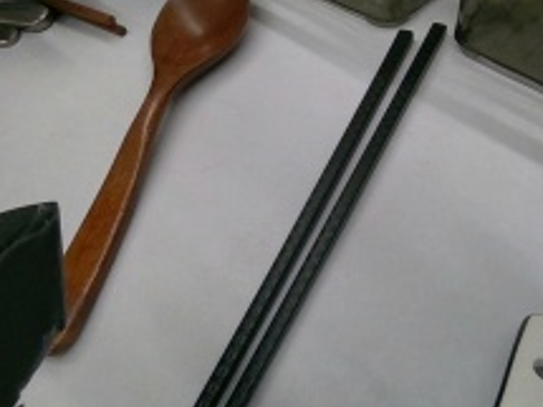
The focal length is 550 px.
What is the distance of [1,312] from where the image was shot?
0.07 metres

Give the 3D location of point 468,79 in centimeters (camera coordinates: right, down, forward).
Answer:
(7.5, -4.8, 20.8)

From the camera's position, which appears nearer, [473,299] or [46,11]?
[473,299]

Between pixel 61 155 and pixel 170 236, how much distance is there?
6.4cm

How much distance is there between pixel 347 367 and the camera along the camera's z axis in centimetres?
14.9

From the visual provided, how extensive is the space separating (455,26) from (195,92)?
107 millimetres

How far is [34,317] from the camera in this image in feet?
0.26

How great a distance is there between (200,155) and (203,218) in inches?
1.14

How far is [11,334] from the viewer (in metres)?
0.07

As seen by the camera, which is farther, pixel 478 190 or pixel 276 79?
pixel 276 79

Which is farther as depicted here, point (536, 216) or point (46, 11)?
point (46, 11)

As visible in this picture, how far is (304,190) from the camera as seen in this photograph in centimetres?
18.6

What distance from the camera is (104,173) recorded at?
0.666 feet

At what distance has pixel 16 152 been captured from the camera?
21.7 cm

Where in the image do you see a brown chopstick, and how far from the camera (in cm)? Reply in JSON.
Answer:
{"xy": [77, 8], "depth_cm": 26.3}

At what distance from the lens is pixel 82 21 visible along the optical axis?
0.27m

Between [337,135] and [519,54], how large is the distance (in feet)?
0.24

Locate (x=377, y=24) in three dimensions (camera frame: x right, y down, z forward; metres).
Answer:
(0.046, -0.078, 0.235)
